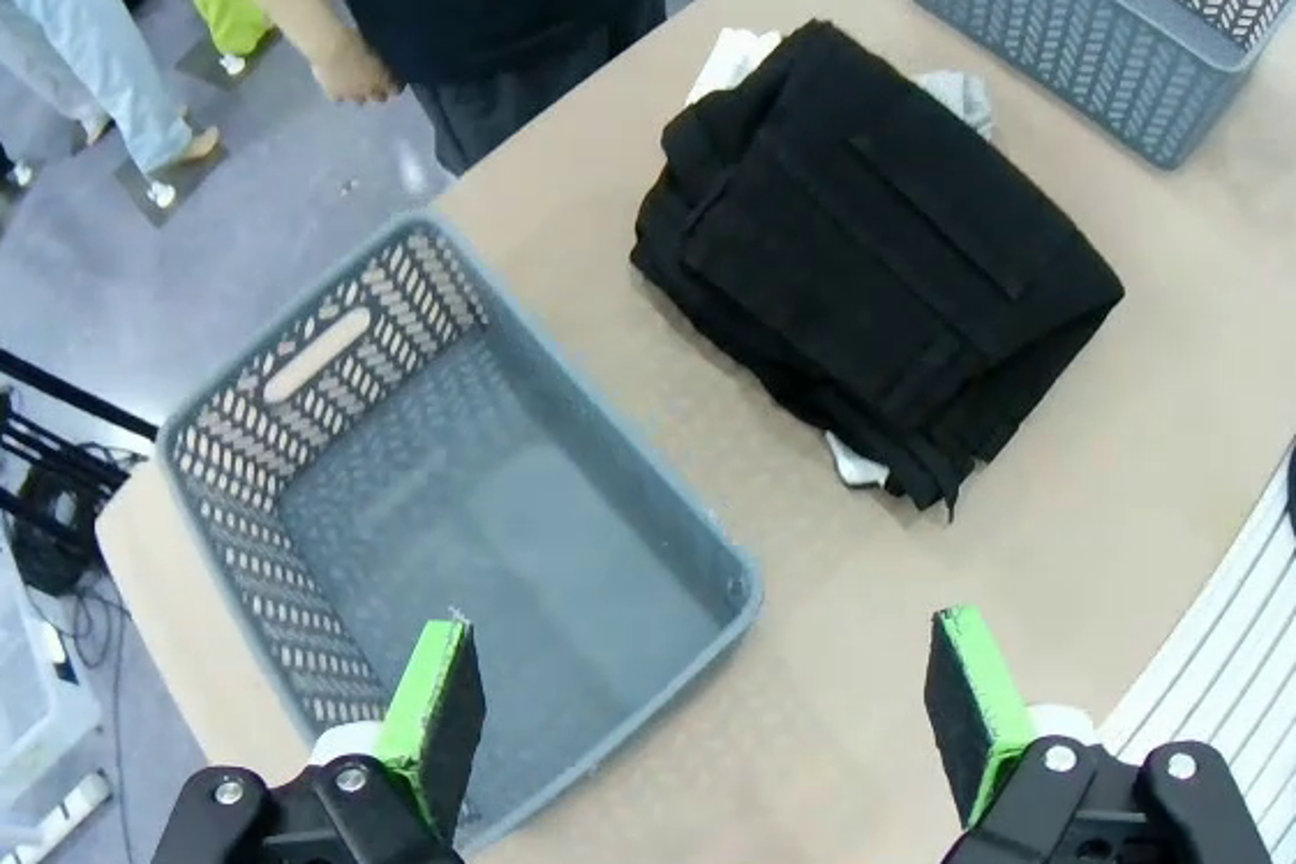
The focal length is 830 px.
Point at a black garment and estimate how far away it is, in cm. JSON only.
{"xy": [832, 227], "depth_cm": 45.5}
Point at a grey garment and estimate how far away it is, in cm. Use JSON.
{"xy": [479, 112], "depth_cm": 87.4}
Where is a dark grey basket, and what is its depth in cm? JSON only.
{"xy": [1052, 1], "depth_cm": 53.2}
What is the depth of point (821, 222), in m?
0.456
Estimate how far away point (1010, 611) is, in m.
0.452
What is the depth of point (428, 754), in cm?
10.2
